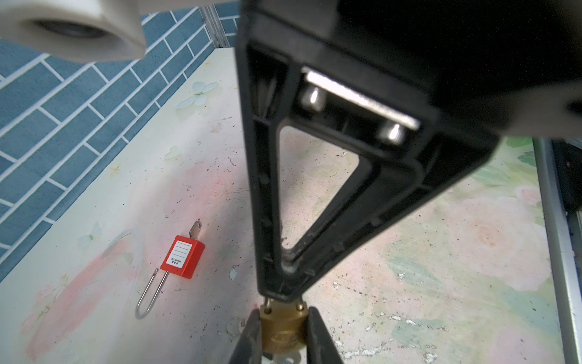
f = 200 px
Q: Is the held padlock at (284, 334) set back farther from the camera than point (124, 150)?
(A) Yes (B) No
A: (B)
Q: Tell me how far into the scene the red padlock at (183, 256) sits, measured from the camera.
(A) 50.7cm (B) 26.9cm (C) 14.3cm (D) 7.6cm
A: (B)
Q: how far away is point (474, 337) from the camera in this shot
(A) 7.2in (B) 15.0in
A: (A)
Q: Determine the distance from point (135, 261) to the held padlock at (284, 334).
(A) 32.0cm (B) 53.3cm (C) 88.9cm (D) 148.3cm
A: (A)
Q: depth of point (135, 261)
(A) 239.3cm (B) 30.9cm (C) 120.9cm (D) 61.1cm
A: (B)
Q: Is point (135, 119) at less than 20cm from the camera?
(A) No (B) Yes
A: (A)
